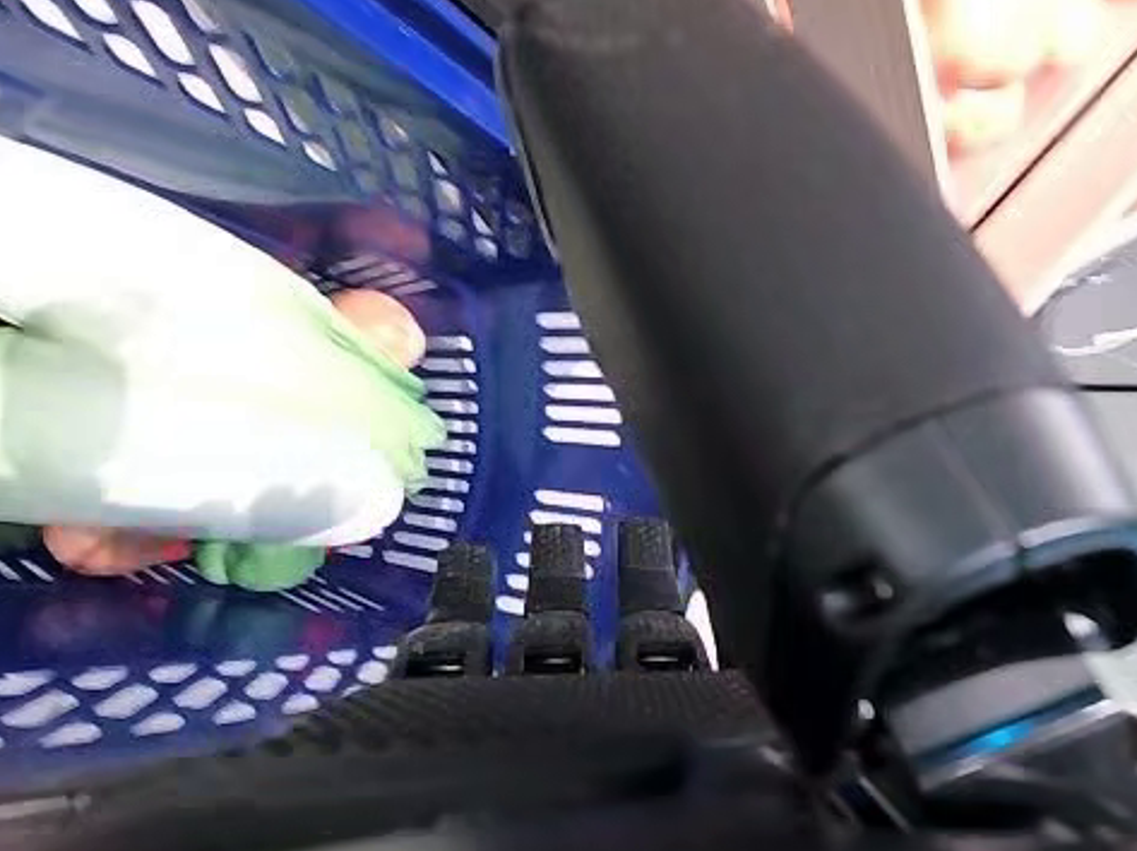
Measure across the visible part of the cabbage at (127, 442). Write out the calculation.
Actual size ~ 8.3 cm
Endpoints: (111, 525), (144, 360)
Size in the image = sqrt((144 - 111)**2 + (525 - 360)**2) = 168 px
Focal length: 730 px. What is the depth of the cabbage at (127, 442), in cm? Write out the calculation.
Depth = focal length * actual size / size in the image = 730 * 8.3 / 168 = 36.1 cm
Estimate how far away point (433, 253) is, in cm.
44.4
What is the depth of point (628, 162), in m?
0.066
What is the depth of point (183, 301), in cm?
36.8
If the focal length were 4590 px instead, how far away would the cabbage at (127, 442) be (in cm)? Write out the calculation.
Depth = focal length * actual size / size in the image = 4590 * 8.3 / 168 = 226.8 cm
